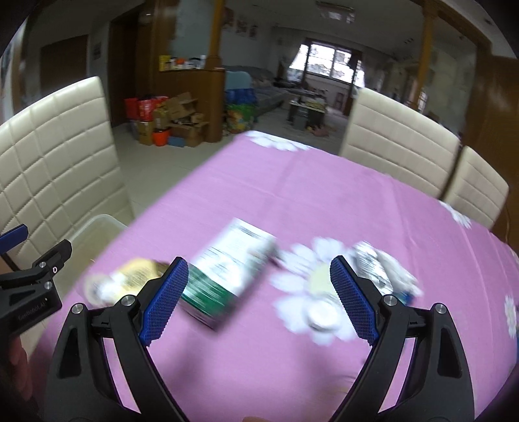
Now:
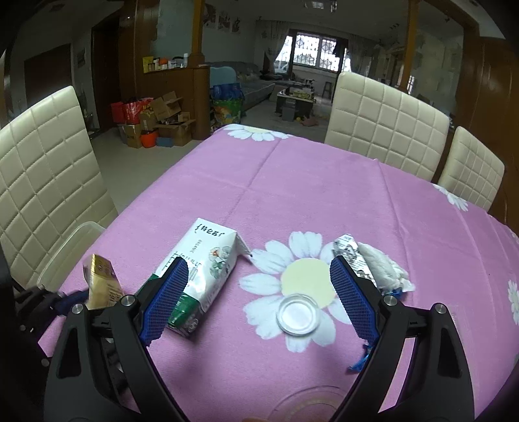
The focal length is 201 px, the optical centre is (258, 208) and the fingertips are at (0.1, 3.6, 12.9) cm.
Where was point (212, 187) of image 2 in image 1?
[242, 191]
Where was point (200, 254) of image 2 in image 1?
[237, 252]
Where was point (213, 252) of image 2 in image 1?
[248, 251]
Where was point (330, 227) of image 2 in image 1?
[350, 235]
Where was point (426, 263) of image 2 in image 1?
[433, 273]
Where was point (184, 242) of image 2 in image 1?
[222, 240]
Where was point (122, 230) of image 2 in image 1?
[155, 226]
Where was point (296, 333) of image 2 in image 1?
[322, 328]
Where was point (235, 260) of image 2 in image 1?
[266, 260]
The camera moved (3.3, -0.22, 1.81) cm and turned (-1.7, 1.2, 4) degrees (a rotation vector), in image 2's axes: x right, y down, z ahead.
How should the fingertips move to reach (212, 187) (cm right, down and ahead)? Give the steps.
Same point in image 1: (242, 191)
Lens distortion: small
Without the rotation = (242, 191) rotated by (1.7, -1.2, -4) degrees = (236, 186)
Parallax in x = 236 - 212 = 24 px
Pixels from centre = 236 - 258 = -22 px
Depth = (focal length × move right - pixels from centre × move ahead) / parallax = (201 × 3.3 - (-22) × 1.81) / 24 = (663.3 - (-39.82)) / 24 = 703.12 / 24 = 29.3 cm
Right of the camera = (x - centre x) × depth / focal length = (212 - 258) × 29.3 / 201 = -6.7 cm
Down from the camera = (y - centre y) × depth / focal length = (187 - 208) × 29.3 / 201 = -3.1 cm
From the fingertips = (right, down, depth) - fingertips = (-6.7, -3.1, 29.3) - (0.1, 3.6, 12.9) = (-6.8, -6.7, 16.4) cm
Is that point where the fingertips would close? no
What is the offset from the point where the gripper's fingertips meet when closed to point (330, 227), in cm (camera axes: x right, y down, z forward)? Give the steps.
Same point in image 1: (350, 235)
Lens distortion: too large to triangulate
Depth by eye ≈ 24.5 cm
Right of the camera ≈ 9.2 cm
Down from the camera ≈ 2.4 cm
From the fingertips = (right, down, depth) - fingertips = (9.2, 2.4, 24.5) - (0.1, 3.6, 12.9) = (9.1, -1.2, 11.6) cm
Is that point where the fingertips would close? no
